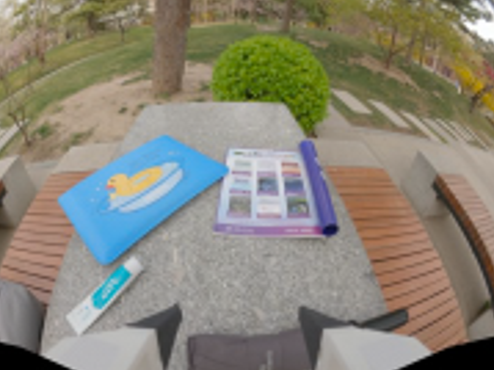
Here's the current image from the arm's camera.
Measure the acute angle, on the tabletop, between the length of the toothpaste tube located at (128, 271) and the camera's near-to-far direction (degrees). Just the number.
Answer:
37
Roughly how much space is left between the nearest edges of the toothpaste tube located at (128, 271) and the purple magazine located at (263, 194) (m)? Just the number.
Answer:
0.149
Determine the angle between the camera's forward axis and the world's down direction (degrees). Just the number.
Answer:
51
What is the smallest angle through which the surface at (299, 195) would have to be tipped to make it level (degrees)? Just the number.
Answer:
3
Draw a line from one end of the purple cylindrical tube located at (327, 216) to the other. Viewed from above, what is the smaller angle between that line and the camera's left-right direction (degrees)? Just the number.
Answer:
89
